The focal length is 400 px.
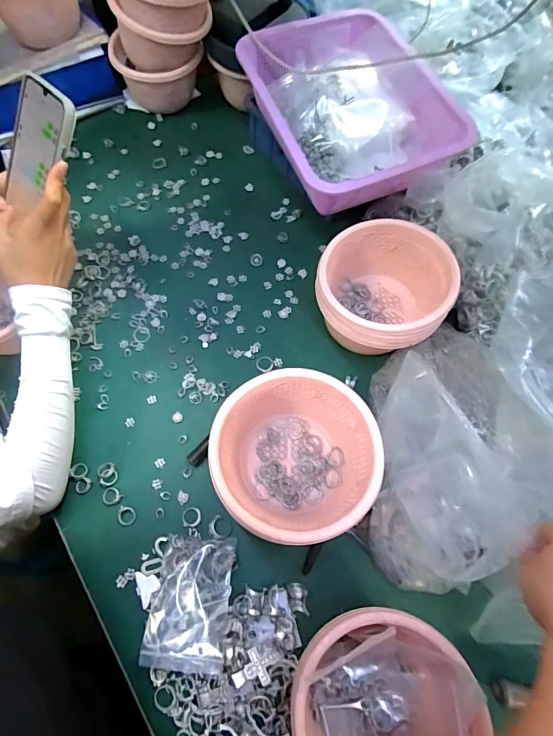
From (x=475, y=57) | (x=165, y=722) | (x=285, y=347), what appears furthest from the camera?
(x=475, y=57)

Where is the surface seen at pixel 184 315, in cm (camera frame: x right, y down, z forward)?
(-13.1, -7.4, 56.1)

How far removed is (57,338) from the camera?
0.420 metres

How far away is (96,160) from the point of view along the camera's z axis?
67.1 centimetres

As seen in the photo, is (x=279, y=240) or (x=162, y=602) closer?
(x=162, y=602)

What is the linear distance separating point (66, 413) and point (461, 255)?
523 mm

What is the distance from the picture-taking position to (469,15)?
64.8 centimetres

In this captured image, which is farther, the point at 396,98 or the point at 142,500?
the point at 396,98

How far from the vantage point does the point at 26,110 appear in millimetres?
405

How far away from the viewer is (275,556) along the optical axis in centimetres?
44.0

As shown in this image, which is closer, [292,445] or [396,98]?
[292,445]

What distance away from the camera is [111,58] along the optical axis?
64.0 centimetres

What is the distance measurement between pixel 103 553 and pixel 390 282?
0.488 metres

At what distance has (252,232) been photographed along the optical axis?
62.6cm

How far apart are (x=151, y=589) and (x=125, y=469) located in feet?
0.445

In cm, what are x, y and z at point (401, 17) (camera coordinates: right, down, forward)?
(18.6, -52.8, 62.5)

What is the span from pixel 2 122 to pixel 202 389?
1.920 ft

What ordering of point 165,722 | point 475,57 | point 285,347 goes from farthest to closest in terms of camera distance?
point 475,57 → point 285,347 → point 165,722

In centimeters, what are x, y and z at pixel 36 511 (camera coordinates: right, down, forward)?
(-25.7, 15.3, 40.8)

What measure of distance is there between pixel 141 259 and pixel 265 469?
1.234 feet

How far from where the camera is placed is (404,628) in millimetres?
338

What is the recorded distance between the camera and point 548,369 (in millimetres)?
411

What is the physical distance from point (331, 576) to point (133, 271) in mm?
487
